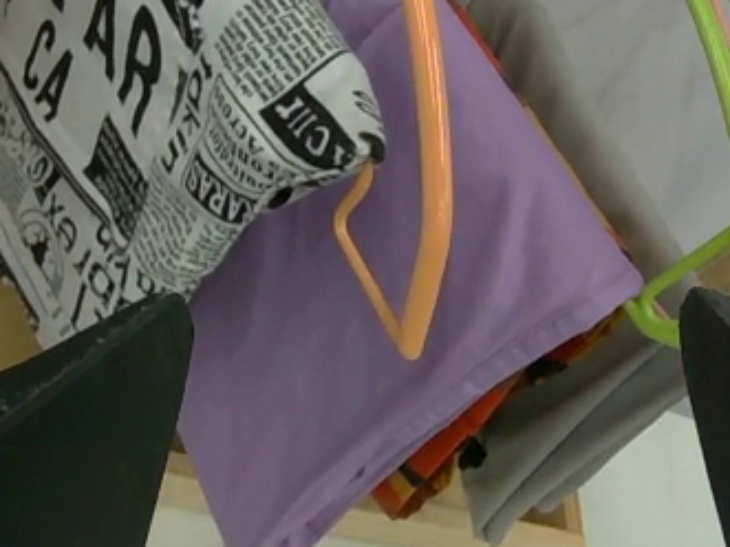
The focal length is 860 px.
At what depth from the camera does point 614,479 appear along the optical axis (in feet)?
2.602

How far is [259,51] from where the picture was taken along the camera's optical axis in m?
0.306

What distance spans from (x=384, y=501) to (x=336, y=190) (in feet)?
0.656

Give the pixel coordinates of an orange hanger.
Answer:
(422,87)

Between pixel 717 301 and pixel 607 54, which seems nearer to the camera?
pixel 717 301

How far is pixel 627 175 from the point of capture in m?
0.427

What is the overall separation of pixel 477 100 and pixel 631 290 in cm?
10.3

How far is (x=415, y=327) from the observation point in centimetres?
28.7

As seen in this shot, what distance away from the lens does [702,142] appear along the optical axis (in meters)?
0.646

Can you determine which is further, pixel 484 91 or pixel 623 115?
pixel 623 115

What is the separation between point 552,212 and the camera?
0.349 m

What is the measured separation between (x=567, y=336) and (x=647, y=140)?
0.358m

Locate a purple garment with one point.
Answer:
(362,314)

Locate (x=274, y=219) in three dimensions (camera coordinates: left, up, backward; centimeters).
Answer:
(4.4, 2.7, -43.0)

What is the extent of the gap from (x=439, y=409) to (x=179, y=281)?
126mm

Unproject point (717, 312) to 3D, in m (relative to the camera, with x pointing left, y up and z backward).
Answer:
(-0.054, -0.006, -0.129)

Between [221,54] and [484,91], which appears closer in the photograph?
[221,54]

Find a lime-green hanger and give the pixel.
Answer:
(726, 91)

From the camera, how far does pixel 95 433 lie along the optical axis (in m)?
0.115

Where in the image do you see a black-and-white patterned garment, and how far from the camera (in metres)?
(129, 135), 0.376 metres

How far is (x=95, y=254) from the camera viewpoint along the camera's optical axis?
16.50 inches
